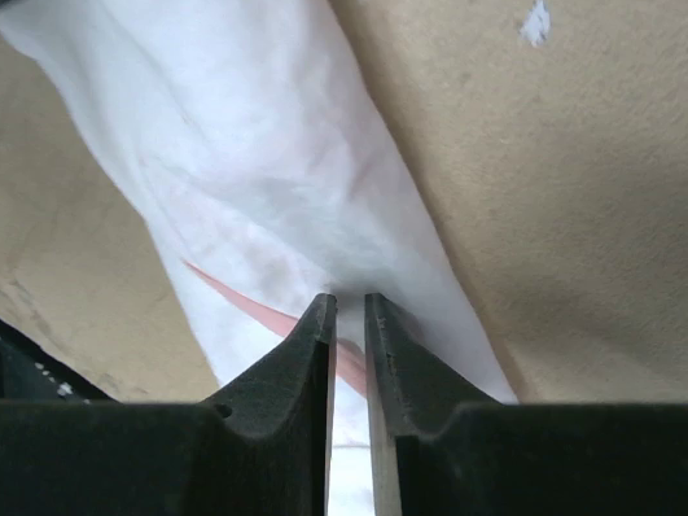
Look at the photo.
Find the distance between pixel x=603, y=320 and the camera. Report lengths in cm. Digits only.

12

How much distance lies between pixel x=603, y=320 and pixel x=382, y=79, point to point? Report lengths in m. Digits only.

0.07

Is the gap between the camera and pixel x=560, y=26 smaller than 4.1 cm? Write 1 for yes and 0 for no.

0

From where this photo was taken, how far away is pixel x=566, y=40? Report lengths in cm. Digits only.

10

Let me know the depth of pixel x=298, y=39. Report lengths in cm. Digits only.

11

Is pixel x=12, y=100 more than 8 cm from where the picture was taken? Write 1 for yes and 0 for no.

1

